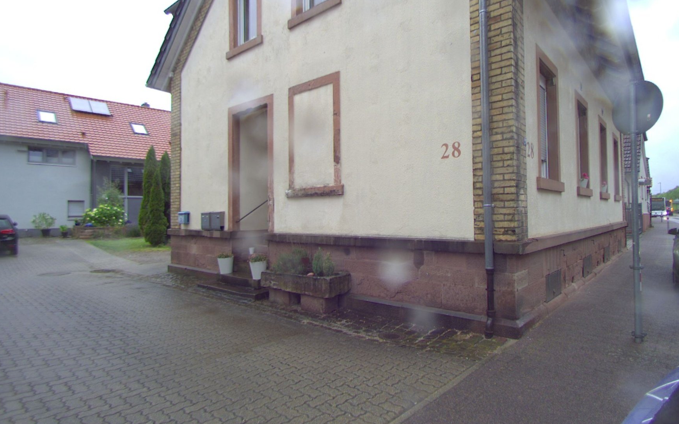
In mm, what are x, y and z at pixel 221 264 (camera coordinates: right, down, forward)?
(-2539, 1080, 8461)

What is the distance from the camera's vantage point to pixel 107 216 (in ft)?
72.7

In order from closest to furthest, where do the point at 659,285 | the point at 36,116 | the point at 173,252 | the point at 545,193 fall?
the point at 545,193, the point at 659,285, the point at 173,252, the point at 36,116

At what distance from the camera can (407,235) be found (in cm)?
570

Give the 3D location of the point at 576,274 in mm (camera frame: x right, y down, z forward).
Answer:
(4298, 1084, 6971)

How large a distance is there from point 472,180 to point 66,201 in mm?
27537

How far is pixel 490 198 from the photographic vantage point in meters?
4.65

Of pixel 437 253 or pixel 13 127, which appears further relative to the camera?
pixel 13 127

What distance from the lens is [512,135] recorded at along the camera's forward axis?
4.63 m

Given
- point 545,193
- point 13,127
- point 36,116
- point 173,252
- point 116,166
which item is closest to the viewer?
point 545,193

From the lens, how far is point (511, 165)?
15.3 ft

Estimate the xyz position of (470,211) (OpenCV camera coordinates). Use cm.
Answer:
(172, -1, 506)

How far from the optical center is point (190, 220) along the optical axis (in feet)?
33.3

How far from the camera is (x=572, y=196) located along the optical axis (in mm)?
6953

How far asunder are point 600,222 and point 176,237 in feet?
35.4

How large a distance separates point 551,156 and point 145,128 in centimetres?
3006

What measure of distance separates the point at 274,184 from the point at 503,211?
4.58 metres

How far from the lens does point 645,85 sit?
4.28 meters

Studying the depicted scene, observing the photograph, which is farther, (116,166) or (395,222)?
(116,166)

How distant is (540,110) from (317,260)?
13.3 feet

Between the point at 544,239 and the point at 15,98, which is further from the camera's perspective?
the point at 15,98

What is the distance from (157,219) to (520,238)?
16.3 m

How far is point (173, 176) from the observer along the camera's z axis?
10668 millimetres
